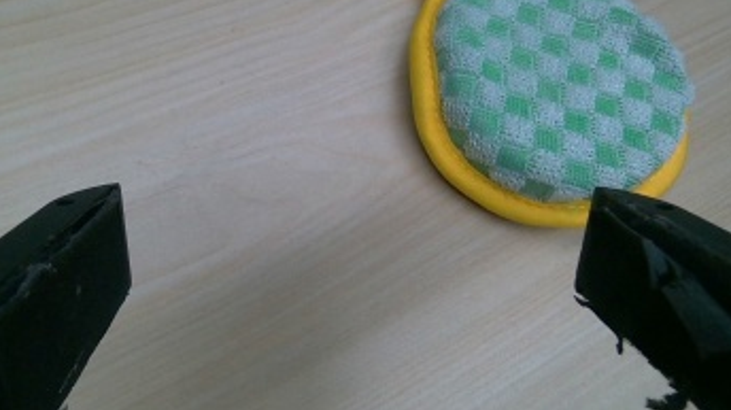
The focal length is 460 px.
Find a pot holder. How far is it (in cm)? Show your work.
Location: (553, 88)
Edges: (411, 75), (688, 103)
Apparent span = √((688 − 411)² + (103 − 75)²) = 278 px
Physical span ≈ 11.0 cm
Depth = focal length × physical span ÷ apparent span = 460 × 11.0 ÷ 278 = 18.2 cm
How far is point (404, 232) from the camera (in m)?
0.18
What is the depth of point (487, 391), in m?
0.17
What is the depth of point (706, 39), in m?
0.23
